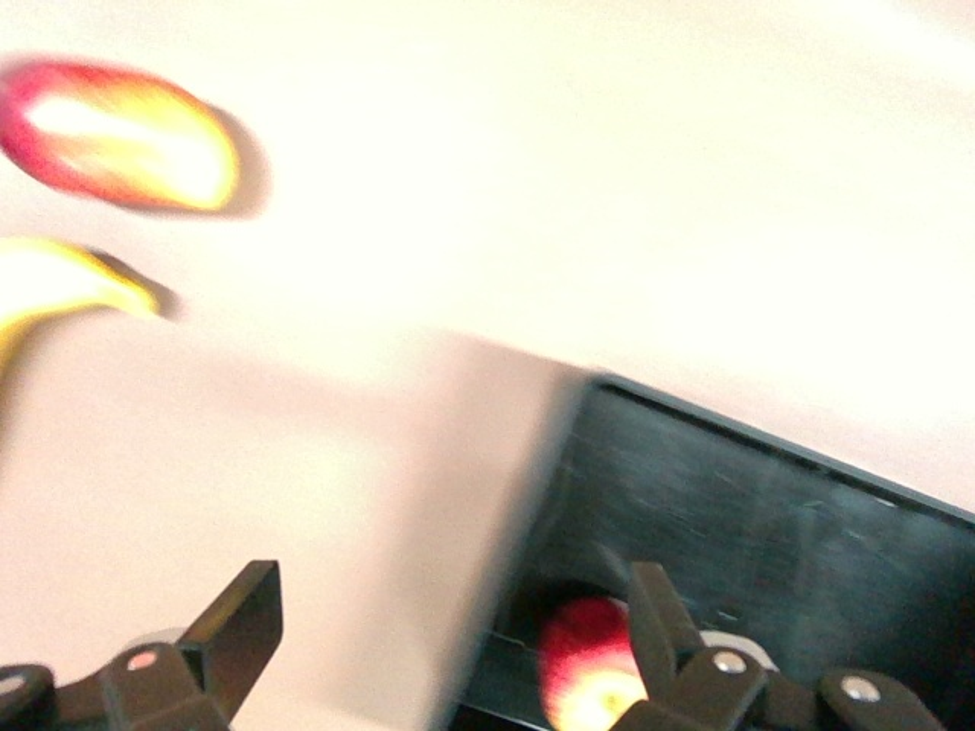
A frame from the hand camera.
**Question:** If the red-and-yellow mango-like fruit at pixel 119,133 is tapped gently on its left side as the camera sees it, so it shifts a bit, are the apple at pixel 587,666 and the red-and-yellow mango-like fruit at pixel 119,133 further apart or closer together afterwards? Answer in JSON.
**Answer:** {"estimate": "closer together"}

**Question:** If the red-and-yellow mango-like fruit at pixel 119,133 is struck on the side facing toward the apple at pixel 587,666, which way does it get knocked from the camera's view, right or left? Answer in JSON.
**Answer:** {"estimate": "left"}

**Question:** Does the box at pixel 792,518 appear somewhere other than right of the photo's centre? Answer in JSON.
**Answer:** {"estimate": "no"}

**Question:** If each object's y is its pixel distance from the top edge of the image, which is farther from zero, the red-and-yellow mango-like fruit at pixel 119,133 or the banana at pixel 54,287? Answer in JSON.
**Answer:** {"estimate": "the banana"}

